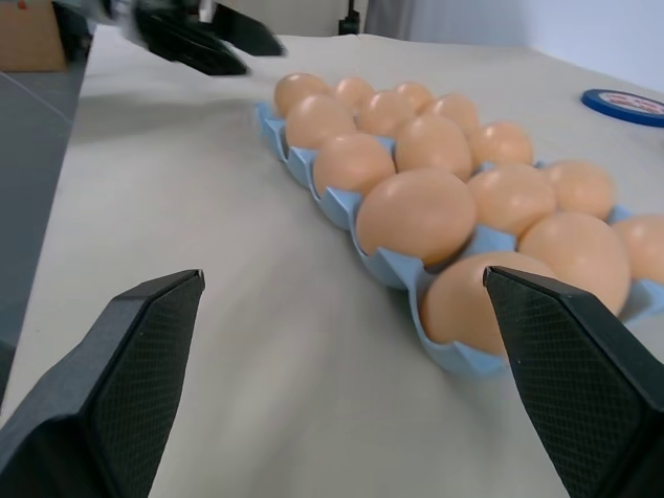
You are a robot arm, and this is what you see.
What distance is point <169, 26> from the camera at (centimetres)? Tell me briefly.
From the lens, point <169, 26> is about 29.2 centimetres away.
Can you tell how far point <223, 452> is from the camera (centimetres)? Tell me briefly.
The depth of point <223, 452> is 12.4 centimetres.
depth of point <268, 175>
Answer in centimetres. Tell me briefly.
The picture puts point <268, 175> at a depth of 27.5 centimetres.
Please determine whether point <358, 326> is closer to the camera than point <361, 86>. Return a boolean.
true
